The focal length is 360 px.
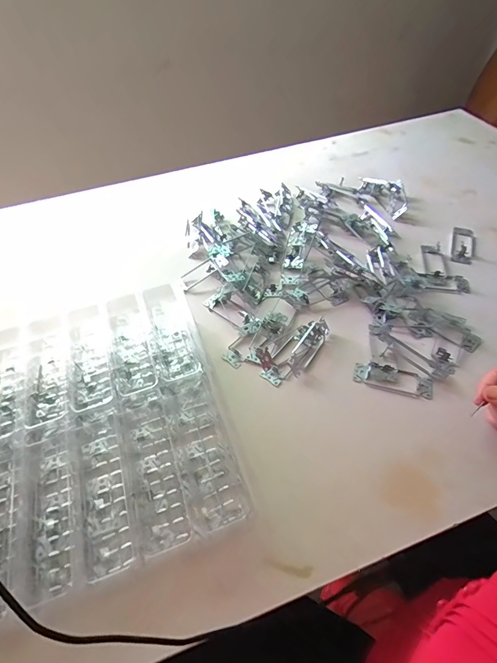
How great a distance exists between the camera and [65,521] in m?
0.361

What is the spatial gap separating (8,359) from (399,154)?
964mm

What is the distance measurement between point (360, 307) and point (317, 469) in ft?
0.880

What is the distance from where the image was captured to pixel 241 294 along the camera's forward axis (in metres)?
0.608

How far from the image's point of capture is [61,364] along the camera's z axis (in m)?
0.491

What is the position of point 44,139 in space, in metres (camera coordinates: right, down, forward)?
(-0.750, -0.703, 1.324)

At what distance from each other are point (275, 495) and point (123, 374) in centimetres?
24.4

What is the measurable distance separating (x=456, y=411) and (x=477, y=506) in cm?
11.5

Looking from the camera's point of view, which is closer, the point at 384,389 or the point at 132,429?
the point at 132,429

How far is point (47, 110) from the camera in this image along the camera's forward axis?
4.090 feet

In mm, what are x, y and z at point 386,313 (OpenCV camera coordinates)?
(217, -28, 565)

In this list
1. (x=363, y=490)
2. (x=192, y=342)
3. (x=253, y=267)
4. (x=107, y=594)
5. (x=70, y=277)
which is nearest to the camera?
(x=107, y=594)

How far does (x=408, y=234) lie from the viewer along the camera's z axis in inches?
28.58

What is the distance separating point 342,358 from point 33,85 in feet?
4.494

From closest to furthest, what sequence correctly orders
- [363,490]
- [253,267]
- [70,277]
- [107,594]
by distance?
[107,594], [363,490], [253,267], [70,277]

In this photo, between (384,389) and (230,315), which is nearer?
(384,389)

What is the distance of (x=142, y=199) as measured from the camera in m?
0.881

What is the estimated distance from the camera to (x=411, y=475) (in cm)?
44.1

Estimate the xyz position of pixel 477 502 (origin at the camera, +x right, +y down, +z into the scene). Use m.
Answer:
(0.261, 0.194, 0.410)

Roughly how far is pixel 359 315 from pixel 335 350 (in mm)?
75

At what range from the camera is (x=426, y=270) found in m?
0.623

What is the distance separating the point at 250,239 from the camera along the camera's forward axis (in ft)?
2.266

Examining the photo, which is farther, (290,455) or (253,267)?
(253,267)
